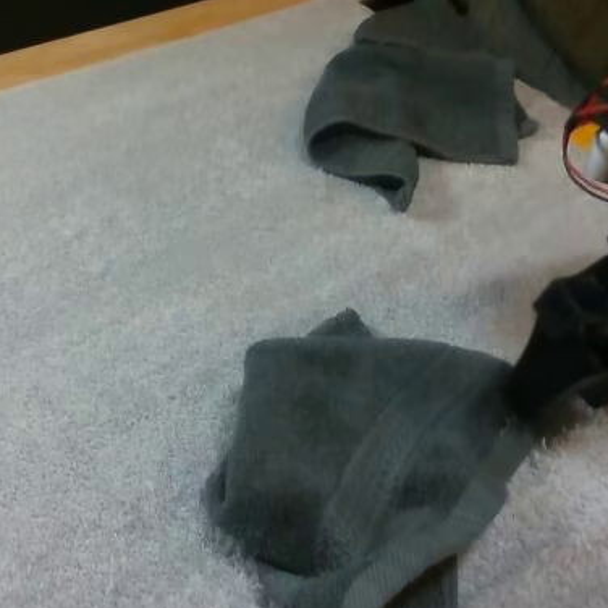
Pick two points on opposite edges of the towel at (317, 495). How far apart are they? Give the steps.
True size ≈ 10.9 cm
Endpoints: (227, 456), (457, 556)
Size in pixels = √((457 - 227)² + (556 - 456)²) = 251 px
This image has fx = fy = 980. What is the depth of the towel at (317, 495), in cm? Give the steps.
Distance from the camera = focal length · true size / size in pixels = 980 · 10.9 / 251 = 42.6 cm
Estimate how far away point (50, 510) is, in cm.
42.1
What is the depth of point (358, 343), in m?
0.474
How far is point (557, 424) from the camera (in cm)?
48.4
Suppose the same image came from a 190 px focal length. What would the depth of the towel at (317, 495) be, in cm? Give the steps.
Distance from the camera = focal length · true size / size in pixels = 190 · 10.9 / 251 = 8.3 cm
